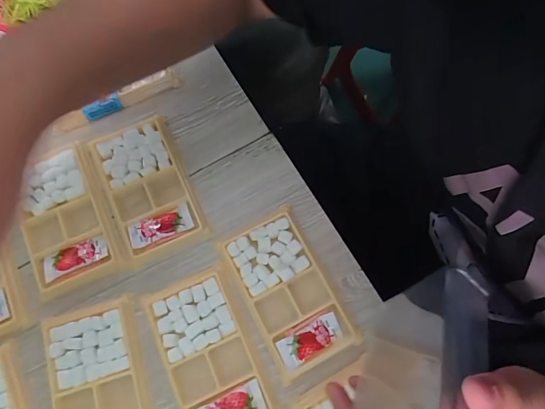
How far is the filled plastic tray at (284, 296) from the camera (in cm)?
33.8
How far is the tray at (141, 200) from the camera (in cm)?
36.4
